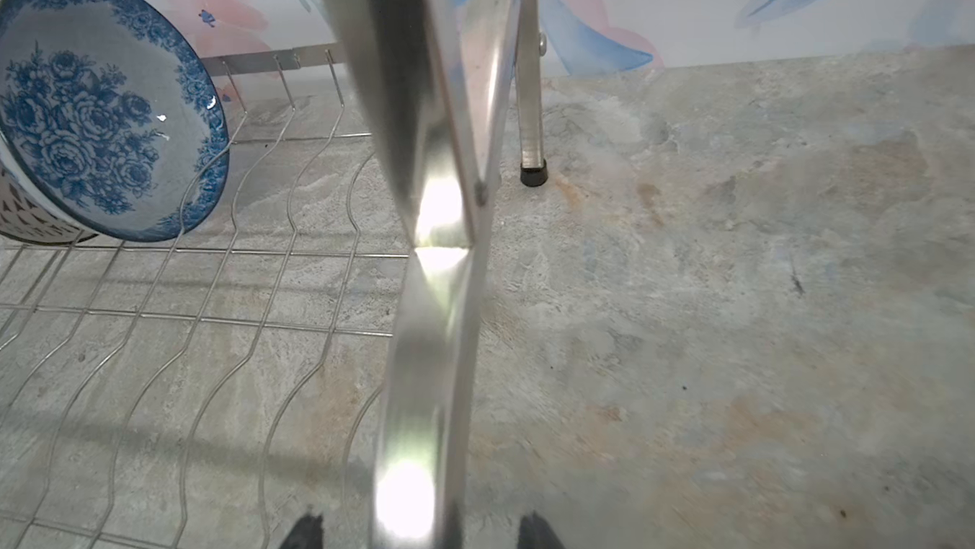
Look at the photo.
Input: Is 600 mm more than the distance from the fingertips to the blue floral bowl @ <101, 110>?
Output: yes
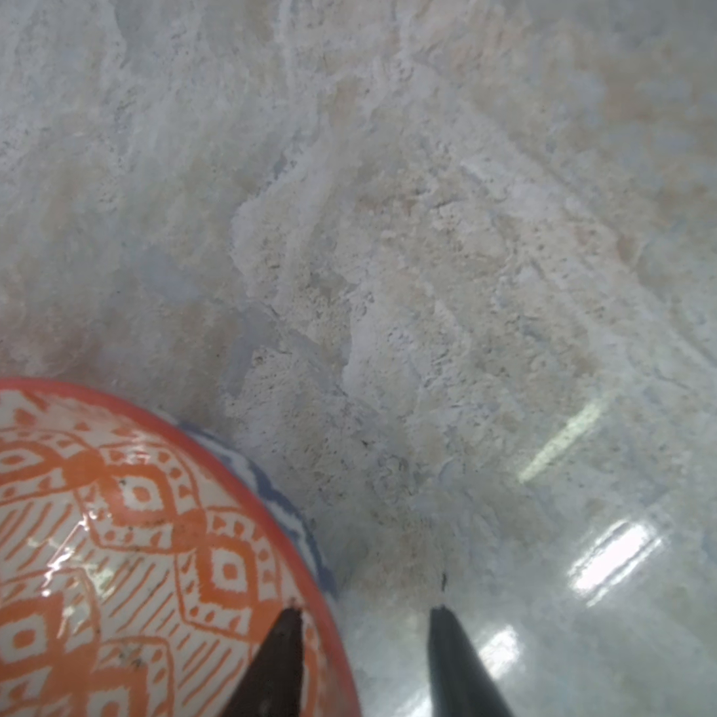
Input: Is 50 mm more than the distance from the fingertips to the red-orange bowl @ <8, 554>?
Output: no
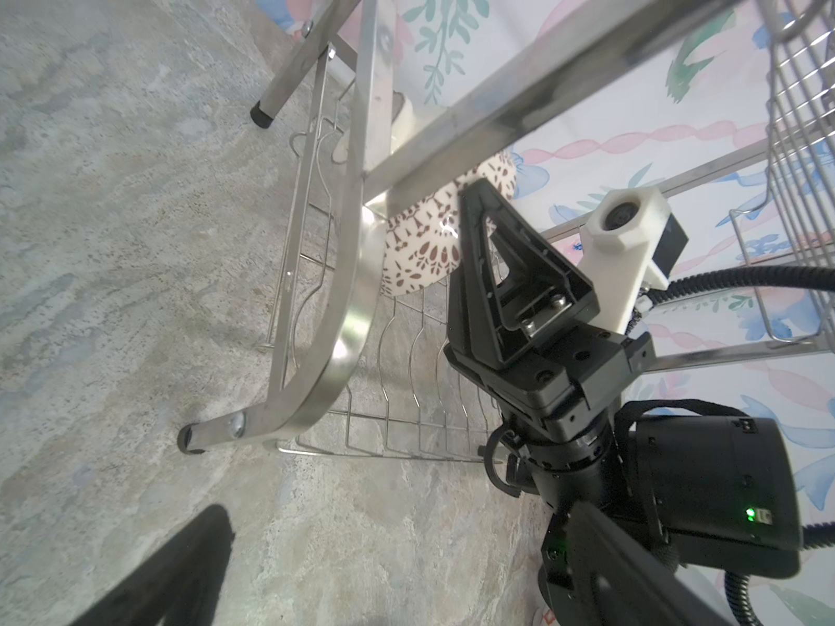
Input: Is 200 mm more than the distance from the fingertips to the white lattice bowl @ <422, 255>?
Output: yes
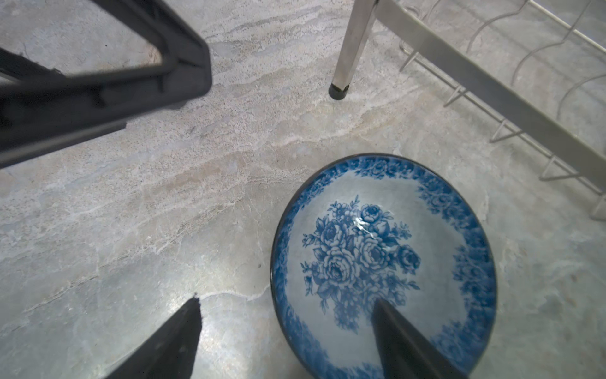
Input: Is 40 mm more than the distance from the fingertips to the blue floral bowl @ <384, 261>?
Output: no
